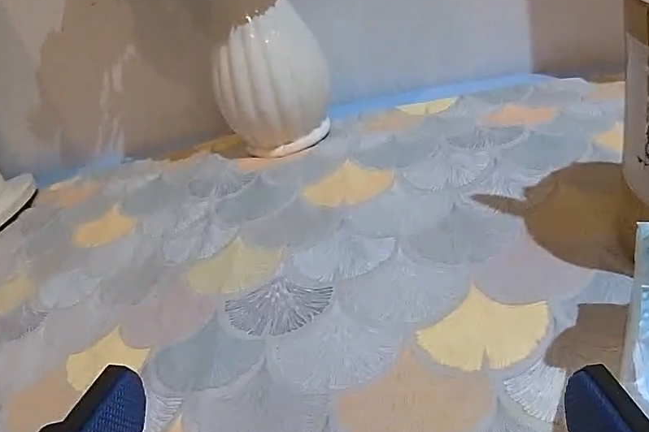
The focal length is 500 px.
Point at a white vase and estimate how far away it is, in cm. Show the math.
Pixel: (266, 62)
Edges: (211, 61), (312, 34)
Apparent size = √((312 − 211)² + (61 − 34)²) = 105 px
Actual size ≈ 7.8 cm
Depth = focal length × actual size / apparent size = 500 × 7.8 / 105 = 37.1 cm
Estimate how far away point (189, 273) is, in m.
0.282
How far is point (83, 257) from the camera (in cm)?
32.5
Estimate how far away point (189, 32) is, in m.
0.429
